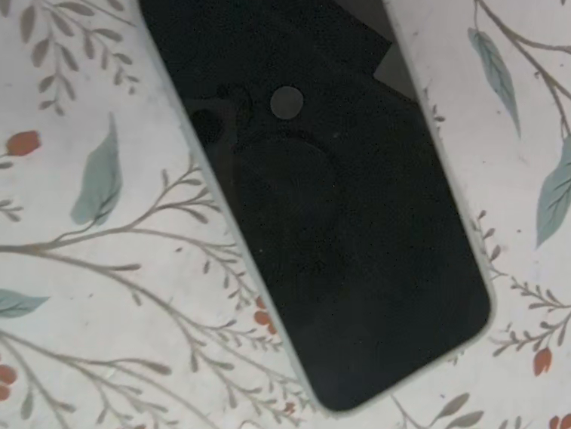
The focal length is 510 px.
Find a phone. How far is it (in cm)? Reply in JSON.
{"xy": [264, 10], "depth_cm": 15.2}
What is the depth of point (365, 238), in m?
0.162
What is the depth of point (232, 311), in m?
0.166
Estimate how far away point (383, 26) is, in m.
0.160
